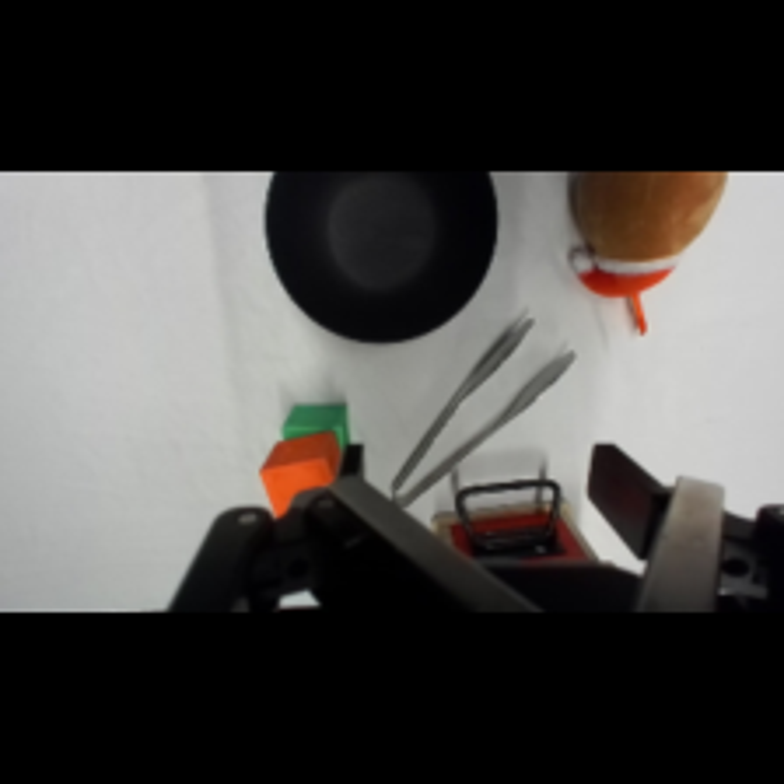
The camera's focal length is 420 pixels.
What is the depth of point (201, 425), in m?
0.429
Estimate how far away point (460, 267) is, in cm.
35.0
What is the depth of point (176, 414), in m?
0.425
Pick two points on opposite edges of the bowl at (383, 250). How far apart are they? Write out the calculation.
Physical size ~ 16.9 cm
Opposite edges: (271, 257), (491, 257)
Size in the image = 491 - 271 = 220 px
